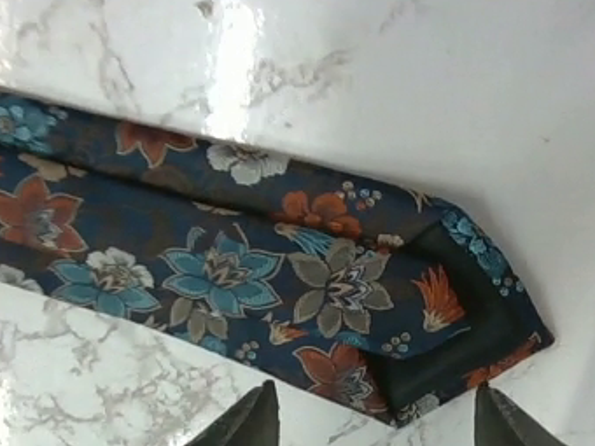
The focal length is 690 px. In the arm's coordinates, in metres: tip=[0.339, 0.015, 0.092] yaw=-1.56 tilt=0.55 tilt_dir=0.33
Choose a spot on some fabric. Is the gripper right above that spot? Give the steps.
Fabric: at (345, 284)
Spot straight below the gripper: (415, 308)
Error right in the picture ≈ -0.023 m
Error up in the picture ≈ 0.006 m
Picture right, in the arm's axes = (cos(yaw), sin(yaw)) = (cos(-1.56), sin(-1.56)) = (0.011, -1.000)
Picture up, in the arm's axes = (-sin(yaw), cos(yaw)) = (1.000, 0.011)
Move = error right × picture right + error up × picture up = -0.023 × (0.011, -1.000) + 0.006 × (1.000, 0.011) = (0.006, 0.023) m
New position = tip + move = (0.339, 0.015) + (0.006, 0.023) = (0.345, 0.038) m
Length of the move = √(0.006² + 0.023²) = 0.024 m
Lined up (within 0.02 m)? 0.024 ≥ 0.02, so no
